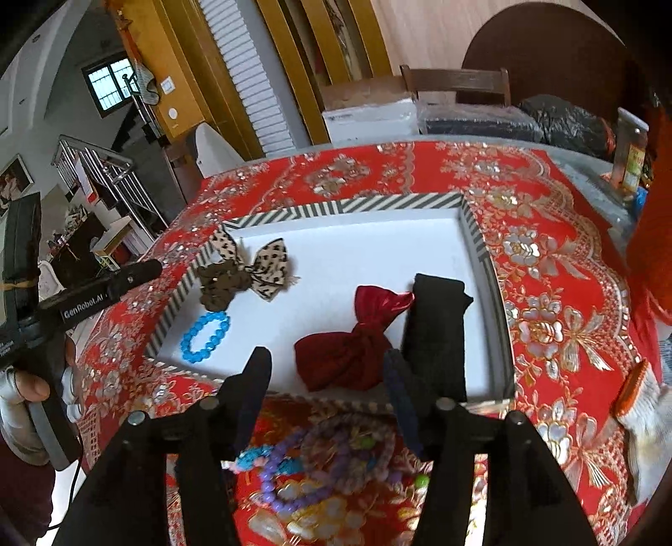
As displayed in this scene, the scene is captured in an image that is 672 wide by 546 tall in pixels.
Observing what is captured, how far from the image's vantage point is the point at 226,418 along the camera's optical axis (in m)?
0.068

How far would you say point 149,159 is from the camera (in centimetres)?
253.7

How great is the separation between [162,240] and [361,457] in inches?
23.12

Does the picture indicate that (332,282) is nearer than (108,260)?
Yes

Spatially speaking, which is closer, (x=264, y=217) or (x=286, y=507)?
(x=286, y=507)

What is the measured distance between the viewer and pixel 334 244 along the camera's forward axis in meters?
0.297

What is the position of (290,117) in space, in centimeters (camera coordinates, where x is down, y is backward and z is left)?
(-80.9, -102.7, 16.2)

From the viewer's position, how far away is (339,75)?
30.24 inches

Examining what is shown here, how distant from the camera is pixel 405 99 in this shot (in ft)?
1.612

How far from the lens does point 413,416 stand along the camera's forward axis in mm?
73

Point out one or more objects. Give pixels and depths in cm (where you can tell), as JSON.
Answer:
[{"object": "blue bead bracelet", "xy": [206, 338]}, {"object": "black band", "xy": [437, 331]}, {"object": "red bow", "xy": [357, 348], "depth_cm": 18.1}, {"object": "white glove", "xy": [647, 420]}, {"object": "brown scrunchie", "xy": [221, 283], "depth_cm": 26.7}]

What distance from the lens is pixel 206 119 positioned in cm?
95.0

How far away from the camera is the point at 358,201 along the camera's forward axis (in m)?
0.289

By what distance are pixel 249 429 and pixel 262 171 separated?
2.007 feet

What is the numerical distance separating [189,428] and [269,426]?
138 mm

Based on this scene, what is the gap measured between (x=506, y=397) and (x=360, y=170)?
1.358 ft

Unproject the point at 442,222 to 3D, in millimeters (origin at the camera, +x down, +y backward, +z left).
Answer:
(-76, -272, -139)

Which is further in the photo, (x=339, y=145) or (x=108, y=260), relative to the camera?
(x=108, y=260)
